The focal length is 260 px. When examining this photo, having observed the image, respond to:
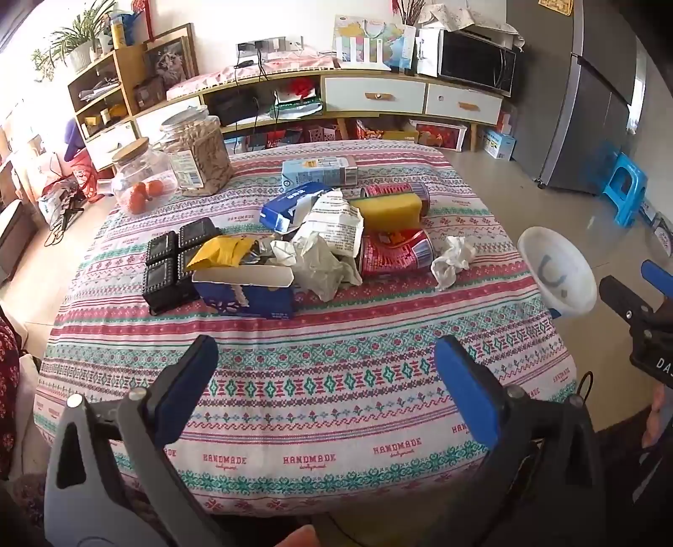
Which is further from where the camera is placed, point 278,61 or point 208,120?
point 278,61

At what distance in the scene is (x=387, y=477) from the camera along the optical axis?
0.15m

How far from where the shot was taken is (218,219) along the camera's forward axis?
36.6 cm

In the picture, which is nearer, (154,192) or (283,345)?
(283,345)

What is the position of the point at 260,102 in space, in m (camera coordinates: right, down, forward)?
(-0.317, -0.800, 1.066)

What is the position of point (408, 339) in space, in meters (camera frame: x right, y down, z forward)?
(0.081, 0.073, 0.237)

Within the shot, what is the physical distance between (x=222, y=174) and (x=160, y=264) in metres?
0.22

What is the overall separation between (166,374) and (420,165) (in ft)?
1.67

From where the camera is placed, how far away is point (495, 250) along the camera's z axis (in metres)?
0.31

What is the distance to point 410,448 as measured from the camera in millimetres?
164

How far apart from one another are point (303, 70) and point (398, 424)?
47.75 inches

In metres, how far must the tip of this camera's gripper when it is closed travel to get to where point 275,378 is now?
0.12

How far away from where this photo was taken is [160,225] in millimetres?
373

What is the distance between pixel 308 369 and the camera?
8.76 inches

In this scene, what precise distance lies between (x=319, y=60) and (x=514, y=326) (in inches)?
47.17

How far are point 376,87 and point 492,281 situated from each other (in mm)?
1056

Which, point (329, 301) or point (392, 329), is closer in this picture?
point (392, 329)

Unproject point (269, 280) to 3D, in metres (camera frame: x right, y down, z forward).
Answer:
(-0.048, 0.013, 0.220)

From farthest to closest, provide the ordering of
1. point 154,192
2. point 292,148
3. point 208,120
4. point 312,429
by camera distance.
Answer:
point 292,148
point 154,192
point 208,120
point 312,429

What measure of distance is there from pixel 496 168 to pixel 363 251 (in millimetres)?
1347

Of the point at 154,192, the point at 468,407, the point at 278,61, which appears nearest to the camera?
the point at 468,407

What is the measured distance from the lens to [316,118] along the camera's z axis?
1.04m

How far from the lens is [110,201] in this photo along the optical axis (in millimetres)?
1119

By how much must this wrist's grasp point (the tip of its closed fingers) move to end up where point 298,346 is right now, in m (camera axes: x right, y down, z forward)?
(-0.025, 0.044, 0.108)

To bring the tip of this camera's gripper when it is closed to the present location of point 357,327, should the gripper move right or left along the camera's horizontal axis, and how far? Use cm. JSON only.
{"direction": "right", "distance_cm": 3.2}

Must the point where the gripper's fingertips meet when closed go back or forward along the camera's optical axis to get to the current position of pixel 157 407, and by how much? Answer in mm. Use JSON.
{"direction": "back", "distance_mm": 71}

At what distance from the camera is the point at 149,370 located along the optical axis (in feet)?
0.70
